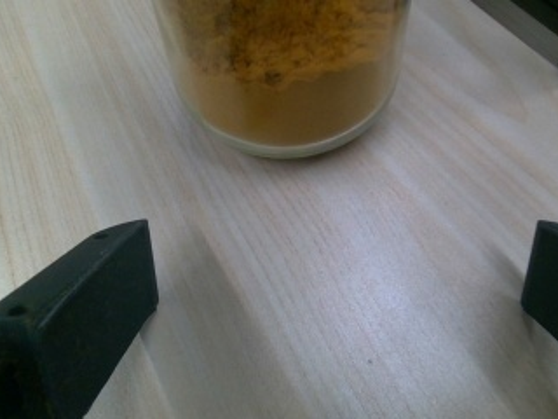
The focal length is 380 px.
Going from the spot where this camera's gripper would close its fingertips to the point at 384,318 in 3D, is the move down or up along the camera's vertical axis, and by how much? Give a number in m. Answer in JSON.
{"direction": "down", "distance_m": 0.023}

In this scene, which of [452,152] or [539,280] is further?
[452,152]

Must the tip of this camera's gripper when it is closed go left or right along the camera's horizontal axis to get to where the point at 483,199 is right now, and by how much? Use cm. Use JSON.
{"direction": "right", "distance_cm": 4.7}

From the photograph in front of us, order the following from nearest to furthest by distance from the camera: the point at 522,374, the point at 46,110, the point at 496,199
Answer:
1. the point at 522,374
2. the point at 496,199
3. the point at 46,110

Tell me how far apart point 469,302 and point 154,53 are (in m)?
0.141

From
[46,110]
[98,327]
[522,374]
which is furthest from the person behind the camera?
[46,110]

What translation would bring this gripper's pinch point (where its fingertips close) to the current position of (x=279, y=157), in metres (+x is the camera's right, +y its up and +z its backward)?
(-0.016, 0.022, -0.005)

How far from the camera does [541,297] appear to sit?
7.7cm

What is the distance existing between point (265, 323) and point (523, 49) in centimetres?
14.1

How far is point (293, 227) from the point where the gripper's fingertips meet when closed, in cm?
1.2

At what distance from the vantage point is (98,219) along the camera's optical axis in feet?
0.386

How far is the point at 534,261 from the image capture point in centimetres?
7.8

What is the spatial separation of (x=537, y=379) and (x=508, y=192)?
0.054 metres

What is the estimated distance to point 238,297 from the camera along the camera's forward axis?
104 millimetres

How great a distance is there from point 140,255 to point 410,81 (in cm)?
11.1

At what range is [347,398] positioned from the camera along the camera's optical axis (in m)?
0.091

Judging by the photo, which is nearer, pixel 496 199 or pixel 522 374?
pixel 522 374

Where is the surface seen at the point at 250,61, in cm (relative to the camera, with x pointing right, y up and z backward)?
(-0.7, 3.5, -9.0)

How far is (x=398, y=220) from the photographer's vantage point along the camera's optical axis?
11.2 centimetres

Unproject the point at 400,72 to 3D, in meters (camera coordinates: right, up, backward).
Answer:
(0.045, 0.051, -0.138)

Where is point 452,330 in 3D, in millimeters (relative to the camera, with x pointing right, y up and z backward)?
(46, -32, -96)

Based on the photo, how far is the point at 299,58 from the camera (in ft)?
0.294

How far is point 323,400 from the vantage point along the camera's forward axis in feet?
0.299

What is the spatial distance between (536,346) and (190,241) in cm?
9.7

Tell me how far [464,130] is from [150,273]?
0.108 meters

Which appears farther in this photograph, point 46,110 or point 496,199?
point 46,110

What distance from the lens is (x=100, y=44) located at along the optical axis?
153mm
